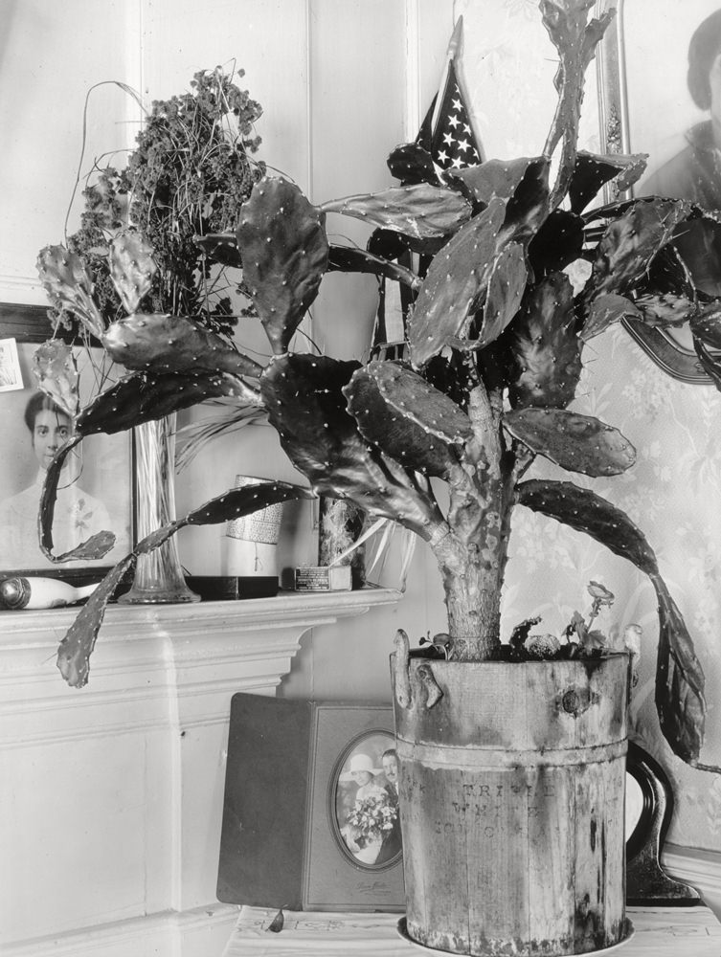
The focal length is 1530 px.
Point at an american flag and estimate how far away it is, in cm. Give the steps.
Position in the image: (445, 154)
Opposite edges: (385, 355), (462, 19)
Span in the image = √((462 - 385)² + (355 - 19)²) = 345 px
Real span ≈ 48.0 cm
Depth = focal length × real span / span in the image = 1530 × 48.0 / 345 = 212.9 cm
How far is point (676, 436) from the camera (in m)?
1.869
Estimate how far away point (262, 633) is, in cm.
197.3
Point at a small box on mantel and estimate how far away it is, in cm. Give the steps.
Position in the image: (324, 578)
Opposite edges: (296, 580), (349, 577)
Span in the image = √((349 - 296)² + (580 - 577)²) = 53 px
Real span ≈ 7.1 cm
Depth = focal length × real span / span in the image = 1530 × 7.1 / 53 = 205.0 cm
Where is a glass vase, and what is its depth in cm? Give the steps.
Position in the image: (154, 516)
Opposite edges: (154, 422), (158, 602)
Span in the image = √((158 - 154)² + (602 - 422)²) = 180 px
Real span ≈ 22.2 cm
Depth = focal length × real span / span in the image = 1530 × 22.2 / 180 = 188.7 cm
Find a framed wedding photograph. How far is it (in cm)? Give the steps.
Position in the image: (311, 807)
Opposite edges: (298, 701), (323, 908)
Span in the image = √((323 - 298)² + (908 - 701)²) = 209 px
Real span ≈ 25.8 cm
Depth = focal length × real span / span in the image = 1530 × 25.8 / 209 = 188.9 cm
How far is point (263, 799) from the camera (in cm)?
190.4
